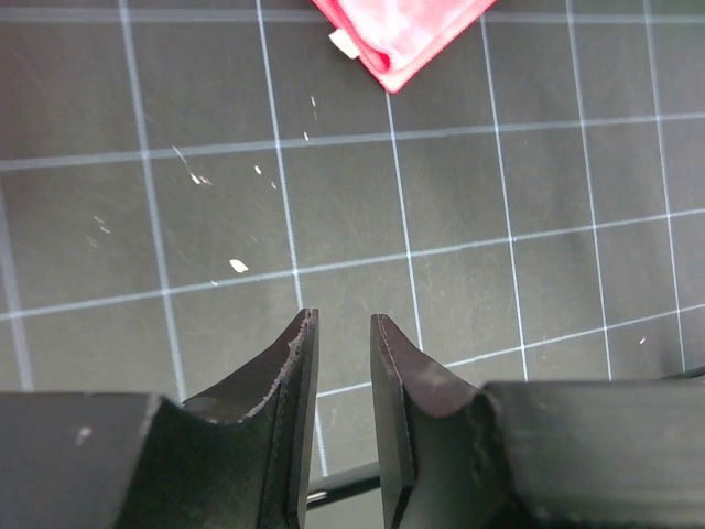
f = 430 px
Distance from the fingertips to the towel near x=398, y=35: thirty-three centimetres.
